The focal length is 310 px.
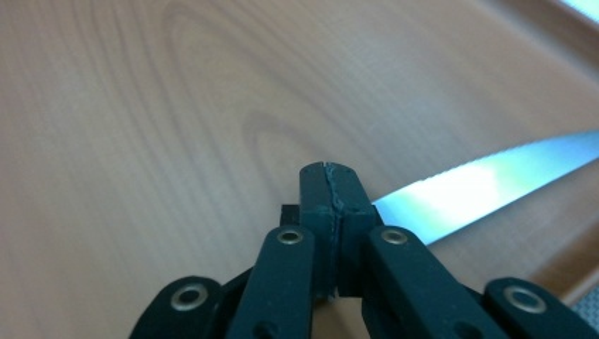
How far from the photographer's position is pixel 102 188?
0.446 feet

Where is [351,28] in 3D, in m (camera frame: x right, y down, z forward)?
(0.024, -0.066, 0.143)

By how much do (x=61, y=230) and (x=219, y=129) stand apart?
8.1 cm

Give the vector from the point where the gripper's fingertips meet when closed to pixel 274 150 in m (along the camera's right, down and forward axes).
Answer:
(-0.019, -0.014, 0.015)

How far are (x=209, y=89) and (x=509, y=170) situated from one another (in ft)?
0.419

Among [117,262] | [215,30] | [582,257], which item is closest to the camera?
[582,257]

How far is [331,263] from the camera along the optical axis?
0.255 feet

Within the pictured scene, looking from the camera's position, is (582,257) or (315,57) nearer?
(582,257)

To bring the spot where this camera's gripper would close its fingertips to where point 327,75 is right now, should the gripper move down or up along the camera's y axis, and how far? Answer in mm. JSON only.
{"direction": "up", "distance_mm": 48}

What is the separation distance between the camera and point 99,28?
0.171m

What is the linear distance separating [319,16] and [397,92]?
5.7 cm

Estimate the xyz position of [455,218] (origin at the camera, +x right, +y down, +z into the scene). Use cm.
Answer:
(5.4, 1.7, 10.6)

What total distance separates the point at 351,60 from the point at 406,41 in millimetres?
26

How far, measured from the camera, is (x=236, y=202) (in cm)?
12.3

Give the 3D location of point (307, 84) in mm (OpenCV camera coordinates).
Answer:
(4, -38, 136)

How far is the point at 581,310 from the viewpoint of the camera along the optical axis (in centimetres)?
9.6

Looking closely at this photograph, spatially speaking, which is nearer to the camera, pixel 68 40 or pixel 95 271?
pixel 95 271

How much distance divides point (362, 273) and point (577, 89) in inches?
4.50

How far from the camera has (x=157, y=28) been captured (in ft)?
0.537

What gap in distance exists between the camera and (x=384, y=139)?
121mm

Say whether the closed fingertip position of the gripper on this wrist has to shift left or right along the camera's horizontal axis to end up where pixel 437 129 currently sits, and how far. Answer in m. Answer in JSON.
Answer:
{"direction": "right", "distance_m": 0.045}

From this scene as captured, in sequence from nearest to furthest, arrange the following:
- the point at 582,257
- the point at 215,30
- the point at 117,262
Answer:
the point at 582,257, the point at 117,262, the point at 215,30

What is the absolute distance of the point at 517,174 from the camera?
108mm

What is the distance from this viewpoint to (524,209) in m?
0.104

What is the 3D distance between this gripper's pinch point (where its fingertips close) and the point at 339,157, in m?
0.016

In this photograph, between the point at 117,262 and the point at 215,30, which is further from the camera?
the point at 215,30
